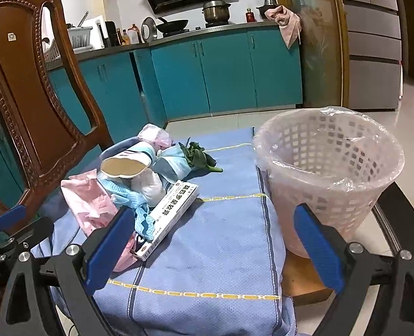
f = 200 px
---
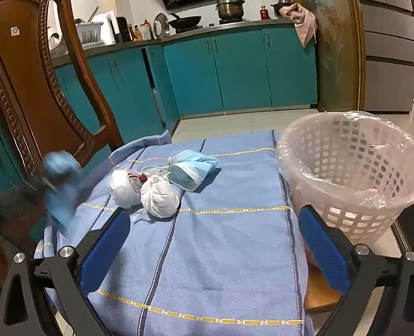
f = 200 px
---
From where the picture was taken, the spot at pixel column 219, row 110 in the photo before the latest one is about 177.9 centimetres away.
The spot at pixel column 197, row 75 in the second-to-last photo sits 161.3 centimetres from the camera.
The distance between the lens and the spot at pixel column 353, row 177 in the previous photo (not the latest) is 38.8 centimetres.
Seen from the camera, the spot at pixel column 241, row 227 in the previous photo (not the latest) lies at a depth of 25.7 centimetres.
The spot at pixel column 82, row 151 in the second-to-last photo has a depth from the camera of 42.8 centimetres.
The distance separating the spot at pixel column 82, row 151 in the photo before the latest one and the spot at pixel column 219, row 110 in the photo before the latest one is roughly 149.3 centimetres.
